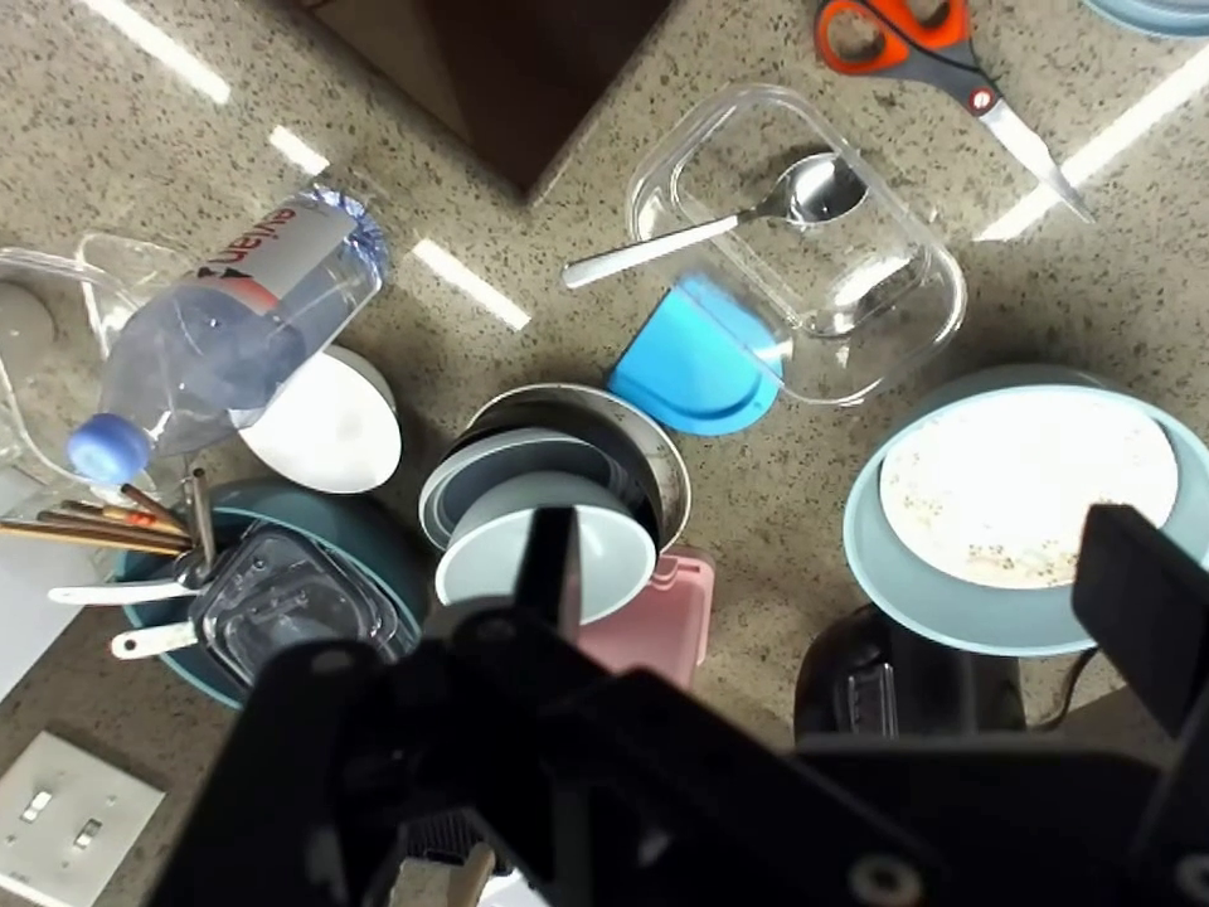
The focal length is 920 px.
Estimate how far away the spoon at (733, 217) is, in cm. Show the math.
Actual size ≈ 17.7 cm
Edges: (564, 274), (856, 176)
Apparent size = √((856 - 564)² + (274 - 176)²) = 308 px
Depth = focal length × actual size / apparent size = 920 × 17.7 / 308 = 52.9 cm
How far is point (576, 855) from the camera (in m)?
0.098
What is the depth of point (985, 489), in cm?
62.2
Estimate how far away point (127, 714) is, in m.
0.834
